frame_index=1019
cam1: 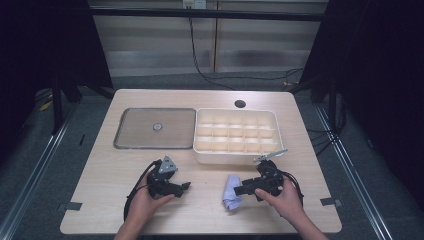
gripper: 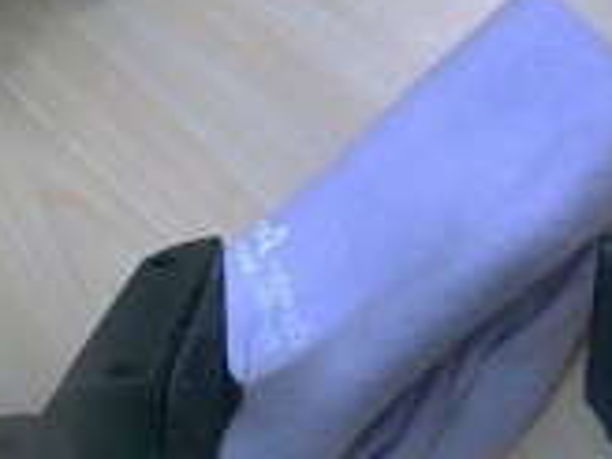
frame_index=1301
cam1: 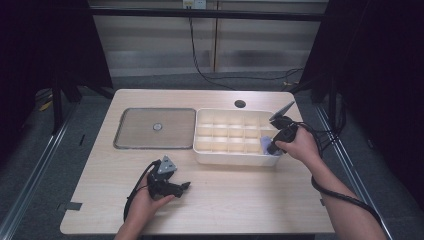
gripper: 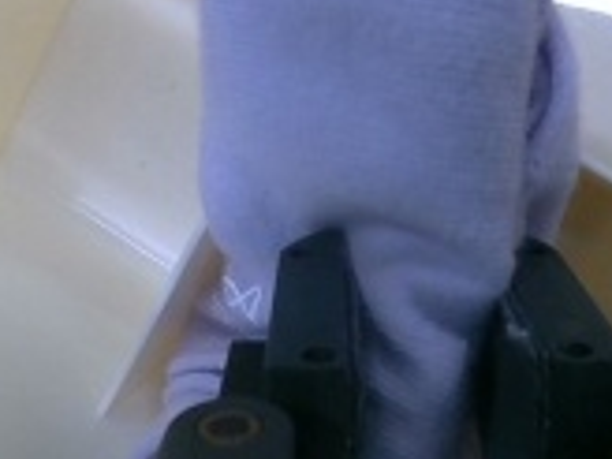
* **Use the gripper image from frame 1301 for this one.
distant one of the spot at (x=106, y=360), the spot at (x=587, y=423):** The spot at (x=106, y=360).
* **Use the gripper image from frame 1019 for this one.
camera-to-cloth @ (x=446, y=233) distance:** 0.116 meters.
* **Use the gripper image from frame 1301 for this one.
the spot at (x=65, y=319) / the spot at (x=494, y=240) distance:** 0.076 meters.
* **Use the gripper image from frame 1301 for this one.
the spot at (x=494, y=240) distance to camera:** 0.088 meters.
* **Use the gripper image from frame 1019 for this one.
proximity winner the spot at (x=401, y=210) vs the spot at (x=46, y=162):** The spot at (x=401, y=210).
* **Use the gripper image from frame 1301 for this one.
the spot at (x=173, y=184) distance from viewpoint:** 0.159 meters.
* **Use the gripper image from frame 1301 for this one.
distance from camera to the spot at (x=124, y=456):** 0.109 meters.
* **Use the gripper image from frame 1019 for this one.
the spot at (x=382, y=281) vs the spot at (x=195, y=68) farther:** The spot at (x=195, y=68).
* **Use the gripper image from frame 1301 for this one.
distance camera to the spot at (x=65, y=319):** 0.133 meters.
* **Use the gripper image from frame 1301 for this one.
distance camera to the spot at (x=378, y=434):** 0.091 meters.
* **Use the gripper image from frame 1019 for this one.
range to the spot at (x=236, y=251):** 0.126 meters.
